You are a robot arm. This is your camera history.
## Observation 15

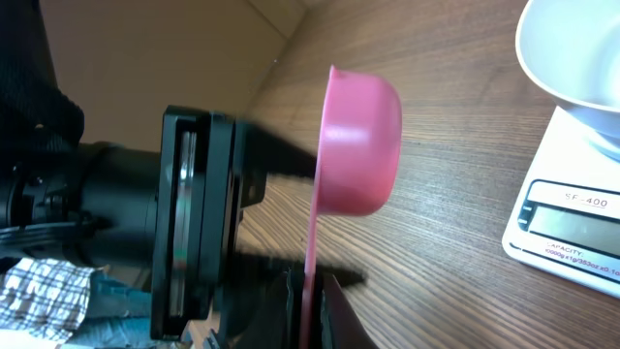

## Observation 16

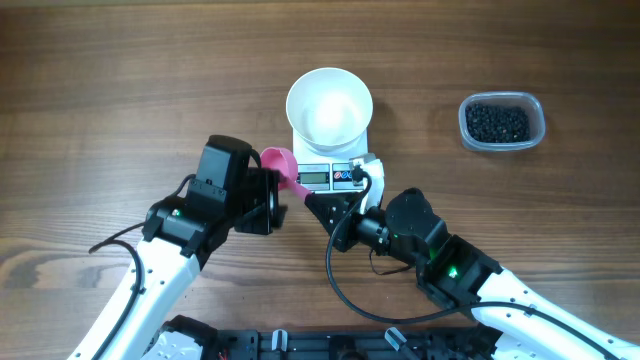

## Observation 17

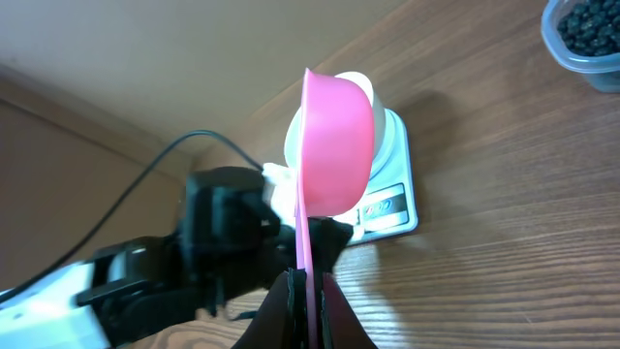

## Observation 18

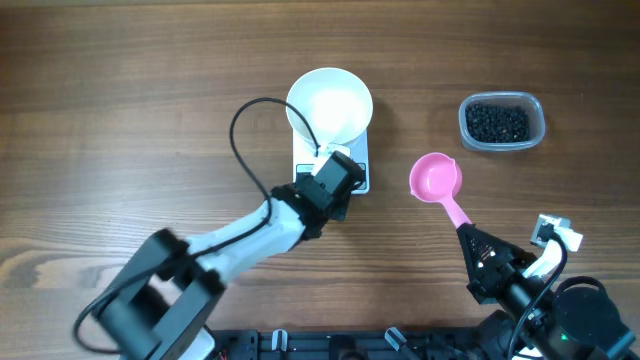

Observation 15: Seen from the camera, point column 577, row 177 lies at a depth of 22 centimetres.
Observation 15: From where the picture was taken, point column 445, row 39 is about 41 centimetres away.
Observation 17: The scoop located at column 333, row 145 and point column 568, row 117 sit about 33 centimetres from each other.
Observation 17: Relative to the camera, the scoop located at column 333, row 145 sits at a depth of 13 centimetres.
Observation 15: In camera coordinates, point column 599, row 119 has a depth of 17 centimetres.
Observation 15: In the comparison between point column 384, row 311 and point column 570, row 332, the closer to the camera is point column 570, row 332.
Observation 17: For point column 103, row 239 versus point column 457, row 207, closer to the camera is point column 457, row 207.
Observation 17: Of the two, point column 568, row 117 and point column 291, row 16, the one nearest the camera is point column 568, row 117.
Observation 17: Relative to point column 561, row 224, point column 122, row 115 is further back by 70 centimetres.
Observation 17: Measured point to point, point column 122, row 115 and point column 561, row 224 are 110 centimetres apart.
